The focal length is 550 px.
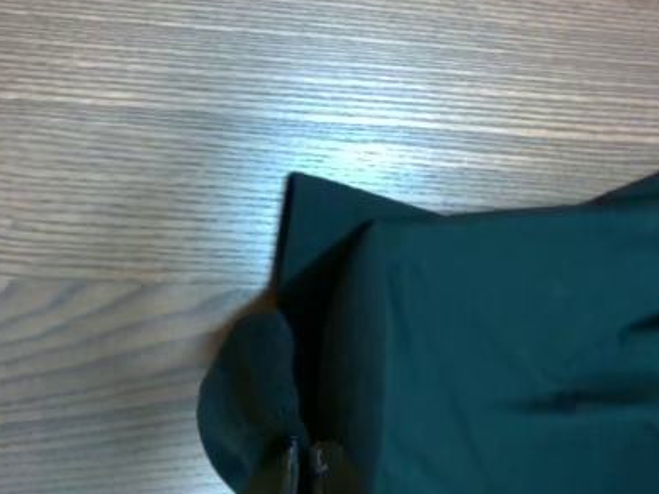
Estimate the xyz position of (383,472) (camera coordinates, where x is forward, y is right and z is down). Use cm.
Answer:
(30.2, 3.0, 12.5)

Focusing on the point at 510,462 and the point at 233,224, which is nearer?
the point at 233,224

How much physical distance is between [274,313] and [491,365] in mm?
127

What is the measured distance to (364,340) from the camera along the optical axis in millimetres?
301

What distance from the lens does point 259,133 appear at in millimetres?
295

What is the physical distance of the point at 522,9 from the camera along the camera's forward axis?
322 millimetres

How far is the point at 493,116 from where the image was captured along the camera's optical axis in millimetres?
320

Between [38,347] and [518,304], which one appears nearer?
[38,347]

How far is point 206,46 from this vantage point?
288 millimetres

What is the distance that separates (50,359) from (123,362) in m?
0.04

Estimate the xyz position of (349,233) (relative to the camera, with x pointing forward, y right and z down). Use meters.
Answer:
(0.305, 0.010, -0.007)

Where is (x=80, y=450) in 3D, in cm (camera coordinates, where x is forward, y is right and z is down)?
(28.0, -13.1, 10.7)

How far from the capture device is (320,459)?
0.08m

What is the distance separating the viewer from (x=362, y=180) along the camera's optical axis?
0.31 meters

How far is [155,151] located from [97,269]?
6.8 centimetres

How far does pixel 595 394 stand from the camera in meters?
0.32

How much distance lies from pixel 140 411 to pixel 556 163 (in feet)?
0.90

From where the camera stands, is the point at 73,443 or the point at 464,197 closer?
the point at 73,443

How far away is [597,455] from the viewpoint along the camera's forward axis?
32.1 cm

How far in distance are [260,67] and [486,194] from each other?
14.4cm

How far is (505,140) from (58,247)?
25.1cm
